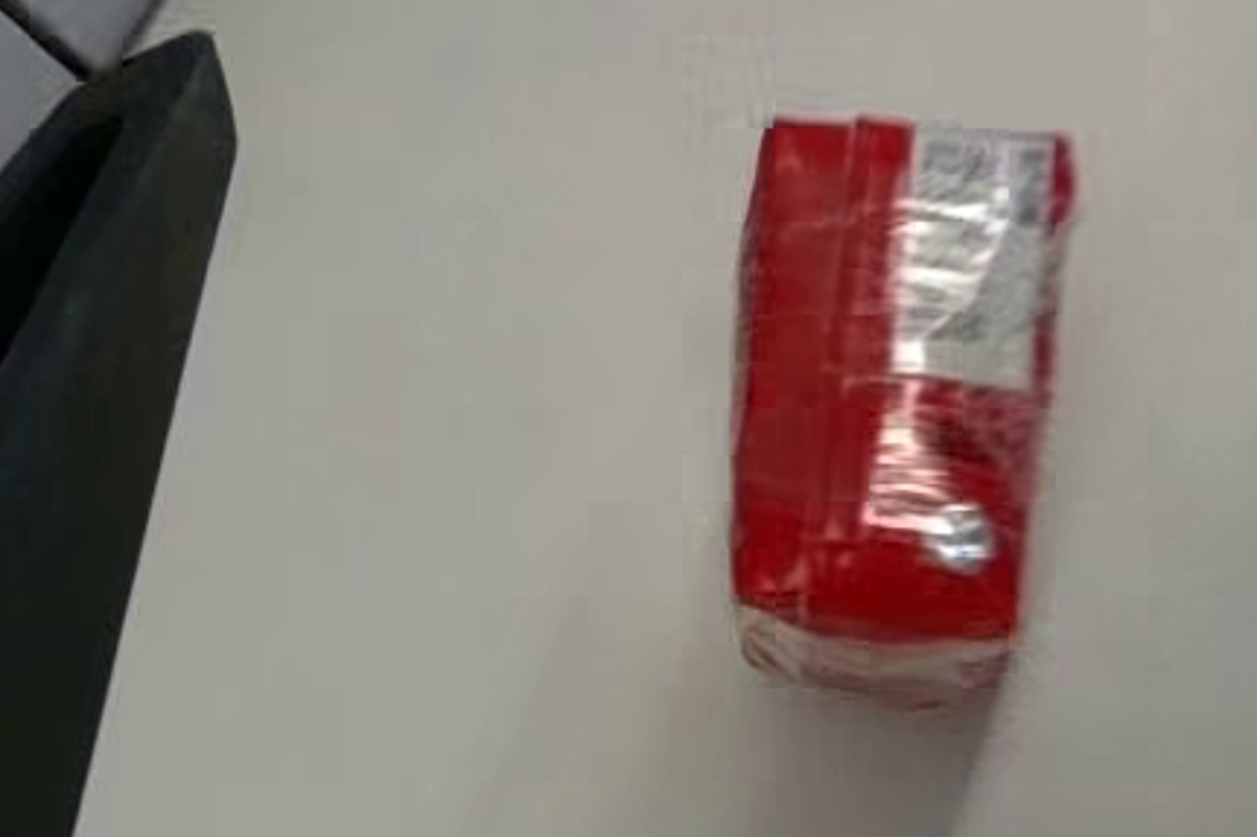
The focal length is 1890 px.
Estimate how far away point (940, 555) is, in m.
0.170
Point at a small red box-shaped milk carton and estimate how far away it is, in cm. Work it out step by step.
Pixel: (899, 258)
Edges: (740, 396), (1042, 426)
Size in pixels = sqrt((1042 - 740)^2 + (426 - 396)^2) = 303 px
True size: about 2.8 cm
Distance from the camera = focal length * true size / size in pixels = 1890 * 2.8 / 303 = 17.5 cm
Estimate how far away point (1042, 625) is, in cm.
25.2
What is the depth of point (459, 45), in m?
0.290
